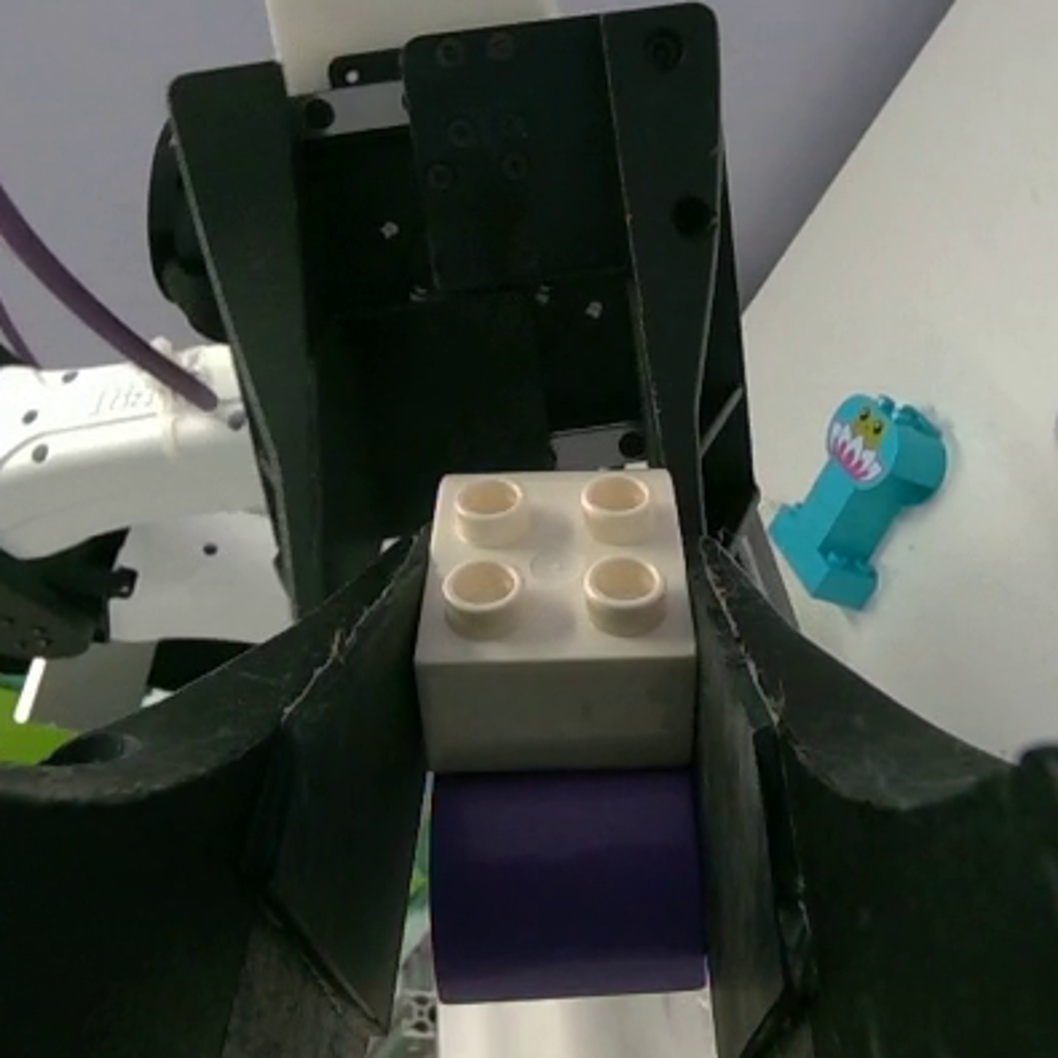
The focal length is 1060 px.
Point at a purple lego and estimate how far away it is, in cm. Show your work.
Position in the image: (566, 871)
Edge pixels: (564, 775), (569, 995)
Apparent size = sqrt((569 - 564)^2 + (995 - 775)^2) = 220 px
Physical size ≈ 2.5 cm
Distance = focal length * physical size / apparent size = 1060 * 2.5 / 220 = 12.0 cm
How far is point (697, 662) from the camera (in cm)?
11.4
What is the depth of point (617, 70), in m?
0.19
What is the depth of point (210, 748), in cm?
7.3
